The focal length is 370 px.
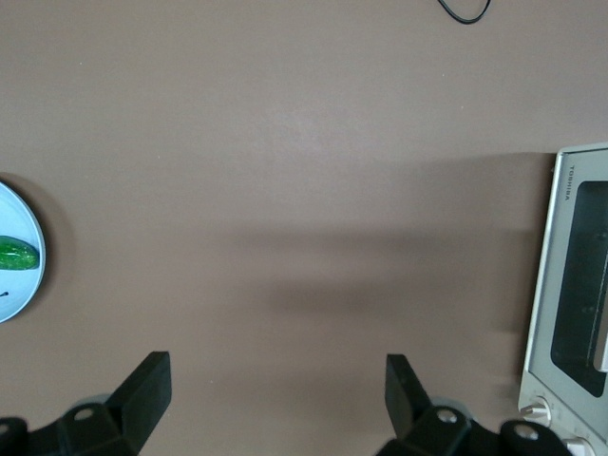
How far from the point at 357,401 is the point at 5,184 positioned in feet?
1.98

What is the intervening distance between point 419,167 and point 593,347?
0.28m

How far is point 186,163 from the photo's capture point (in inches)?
20.11

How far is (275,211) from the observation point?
20.26 inches

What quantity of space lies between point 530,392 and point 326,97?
481 mm

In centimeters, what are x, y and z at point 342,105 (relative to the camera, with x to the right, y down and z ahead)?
(4.6, -16.6, 49.4)

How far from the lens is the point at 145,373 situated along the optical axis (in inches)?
4.64

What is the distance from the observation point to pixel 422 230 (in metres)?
0.51

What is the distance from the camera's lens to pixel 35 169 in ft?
1.71

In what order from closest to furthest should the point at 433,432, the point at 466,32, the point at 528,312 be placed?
the point at 433,432, the point at 466,32, the point at 528,312

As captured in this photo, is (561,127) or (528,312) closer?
(561,127)

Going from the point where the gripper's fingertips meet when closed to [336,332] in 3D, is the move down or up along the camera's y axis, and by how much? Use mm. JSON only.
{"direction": "down", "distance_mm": 99}

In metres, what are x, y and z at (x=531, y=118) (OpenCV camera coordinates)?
(0.299, -0.148, 0.486)

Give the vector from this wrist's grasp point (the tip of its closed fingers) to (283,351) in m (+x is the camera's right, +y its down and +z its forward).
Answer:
(-0.027, 0.129, 0.385)

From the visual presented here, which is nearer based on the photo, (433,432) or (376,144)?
(433,432)

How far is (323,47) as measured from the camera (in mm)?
486

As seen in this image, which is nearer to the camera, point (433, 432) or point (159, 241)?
point (433, 432)

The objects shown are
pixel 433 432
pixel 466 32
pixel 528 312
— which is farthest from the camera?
pixel 528 312

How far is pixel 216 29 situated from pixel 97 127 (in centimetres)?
21.4

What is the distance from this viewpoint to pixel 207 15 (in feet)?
1.59

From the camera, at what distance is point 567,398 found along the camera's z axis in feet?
1.37

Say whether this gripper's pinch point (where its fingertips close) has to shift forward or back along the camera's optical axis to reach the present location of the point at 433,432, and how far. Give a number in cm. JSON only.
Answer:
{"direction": "back", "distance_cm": 6.6}

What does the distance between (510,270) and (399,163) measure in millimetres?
218

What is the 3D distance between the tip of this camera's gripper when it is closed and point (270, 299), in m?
0.38

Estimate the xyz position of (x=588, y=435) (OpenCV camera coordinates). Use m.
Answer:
(0.293, 0.217, 0.380)

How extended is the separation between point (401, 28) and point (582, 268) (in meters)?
0.37

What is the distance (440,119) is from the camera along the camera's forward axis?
491mm
